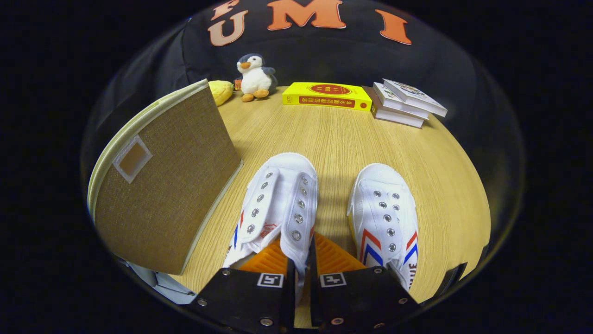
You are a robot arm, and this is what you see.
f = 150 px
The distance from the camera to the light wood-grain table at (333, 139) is 0.287 m.
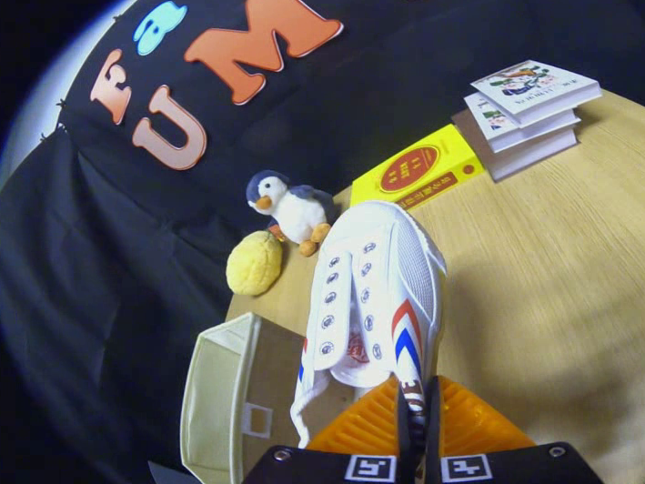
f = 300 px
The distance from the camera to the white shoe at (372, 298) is 0.152 m.
